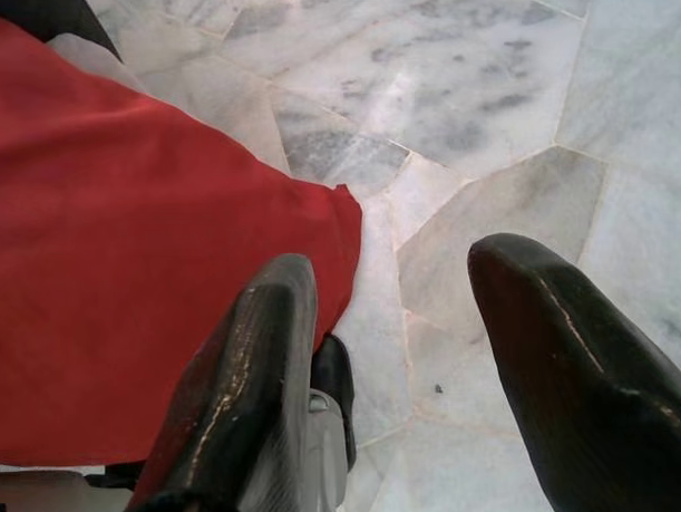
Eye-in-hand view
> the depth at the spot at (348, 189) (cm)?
70.0 cm
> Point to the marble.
(486, 96)
